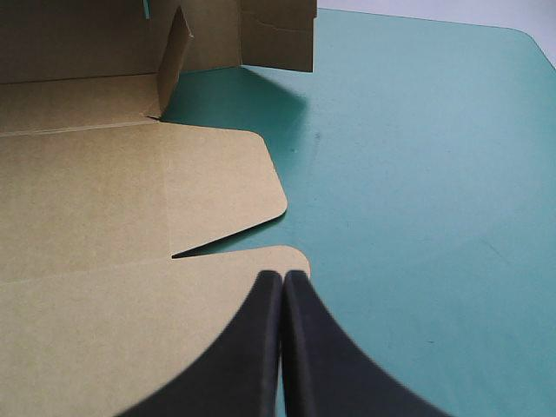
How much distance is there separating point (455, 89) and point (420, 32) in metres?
0.137

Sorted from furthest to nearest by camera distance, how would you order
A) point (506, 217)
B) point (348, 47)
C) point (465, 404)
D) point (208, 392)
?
point (348, 47)
point (506, 217)
point (465, 404)
point (208, 392)

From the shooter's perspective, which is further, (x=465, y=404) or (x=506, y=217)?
(x=506, y=217)

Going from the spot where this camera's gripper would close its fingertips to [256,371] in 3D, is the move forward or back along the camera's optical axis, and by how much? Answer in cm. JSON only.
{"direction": "back", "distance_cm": 5.1}

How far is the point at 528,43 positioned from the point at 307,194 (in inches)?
16.81

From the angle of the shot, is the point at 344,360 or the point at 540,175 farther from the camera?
the point at 540,175

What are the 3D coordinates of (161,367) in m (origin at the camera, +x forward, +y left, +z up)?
(0.231, 0.062, -0.096)

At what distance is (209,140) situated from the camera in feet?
1.210

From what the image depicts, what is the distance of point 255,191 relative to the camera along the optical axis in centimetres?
33.0

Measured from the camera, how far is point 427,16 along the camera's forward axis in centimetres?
60.5

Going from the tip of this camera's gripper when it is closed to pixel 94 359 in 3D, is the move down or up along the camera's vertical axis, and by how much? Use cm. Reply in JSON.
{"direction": "down", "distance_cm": 6.1}

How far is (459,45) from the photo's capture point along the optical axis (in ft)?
1.791

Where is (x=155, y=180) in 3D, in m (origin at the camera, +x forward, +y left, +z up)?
(0.331, 0.094, 0.006)

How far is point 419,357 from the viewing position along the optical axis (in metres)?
0.253

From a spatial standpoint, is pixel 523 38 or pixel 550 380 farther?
pixel 523 38

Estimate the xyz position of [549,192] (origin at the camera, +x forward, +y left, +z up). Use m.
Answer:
(0.362, -0.228, -0.004)

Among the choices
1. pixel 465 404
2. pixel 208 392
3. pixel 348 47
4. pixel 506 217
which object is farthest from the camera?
pixel 348 47

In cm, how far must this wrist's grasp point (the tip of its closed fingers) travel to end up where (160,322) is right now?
15.0

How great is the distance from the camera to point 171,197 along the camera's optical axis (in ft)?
1.050

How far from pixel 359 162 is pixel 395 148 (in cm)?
4.2

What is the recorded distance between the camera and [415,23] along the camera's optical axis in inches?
23.02

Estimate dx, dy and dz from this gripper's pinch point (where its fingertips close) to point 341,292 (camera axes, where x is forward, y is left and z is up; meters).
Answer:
(0.157, -0.041, -0.036)

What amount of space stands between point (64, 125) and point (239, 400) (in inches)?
13.78

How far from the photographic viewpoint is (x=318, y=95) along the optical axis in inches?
17.22

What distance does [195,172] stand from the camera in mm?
341

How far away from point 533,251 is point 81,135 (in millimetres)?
359

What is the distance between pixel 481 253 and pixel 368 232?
8.1 cm
